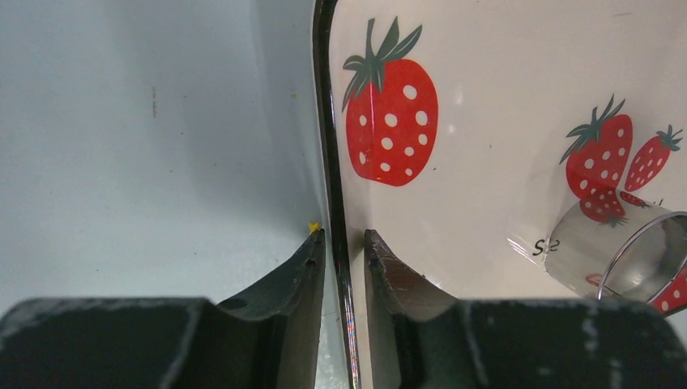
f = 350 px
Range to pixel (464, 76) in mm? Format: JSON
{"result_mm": 141}
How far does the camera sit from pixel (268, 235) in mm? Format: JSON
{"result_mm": 143}
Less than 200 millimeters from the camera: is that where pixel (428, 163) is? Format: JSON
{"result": true}
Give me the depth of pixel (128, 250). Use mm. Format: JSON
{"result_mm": 126}
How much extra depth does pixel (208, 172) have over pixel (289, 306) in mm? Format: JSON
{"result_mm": 53}
